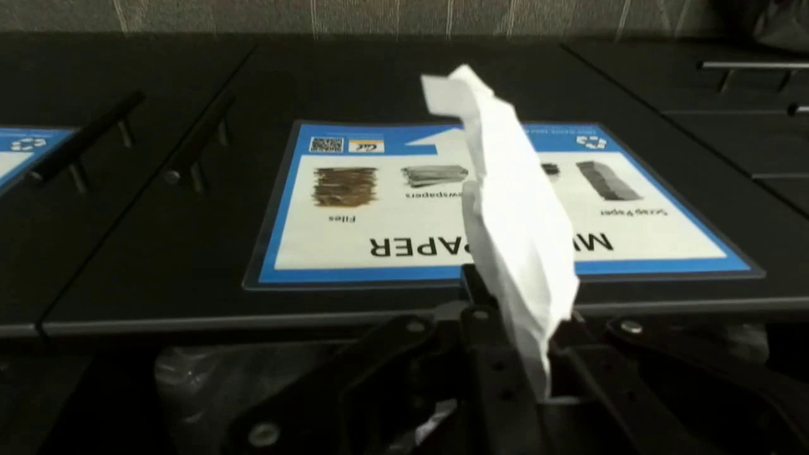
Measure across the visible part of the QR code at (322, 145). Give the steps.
Actual size ~ 2.9 cm
Edge pixels: (310, 145), (343, 145)
Size in the image = 343 - 310 = 33 px
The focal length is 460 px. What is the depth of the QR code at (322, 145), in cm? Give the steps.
Distance from the camera = focal length * actual size / size in the image = 460 * 2.9 / 33 = 40.4 cm
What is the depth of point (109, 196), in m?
0.320
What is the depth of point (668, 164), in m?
0.385
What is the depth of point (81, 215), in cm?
29.8
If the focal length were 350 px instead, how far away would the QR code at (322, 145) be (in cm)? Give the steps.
Distance from the camera = focal length * actual size / size in the image = 350 * 2.9 / 33 = 30.8 cm
